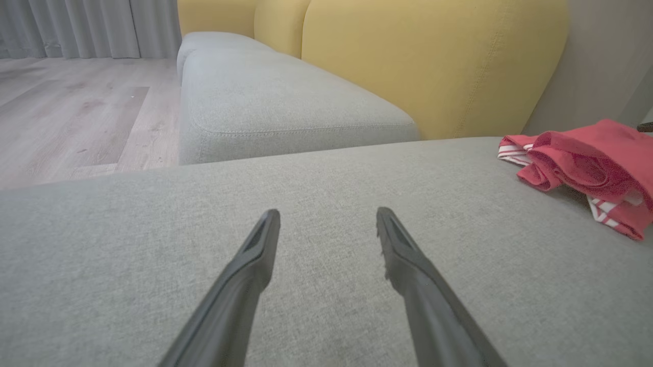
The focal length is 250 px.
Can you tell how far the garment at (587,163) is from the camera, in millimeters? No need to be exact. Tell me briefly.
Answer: Looks like 247 mm.
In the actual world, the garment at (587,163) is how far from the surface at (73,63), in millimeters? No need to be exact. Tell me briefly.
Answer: About 3562 mm apart.
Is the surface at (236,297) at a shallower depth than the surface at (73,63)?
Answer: Yes
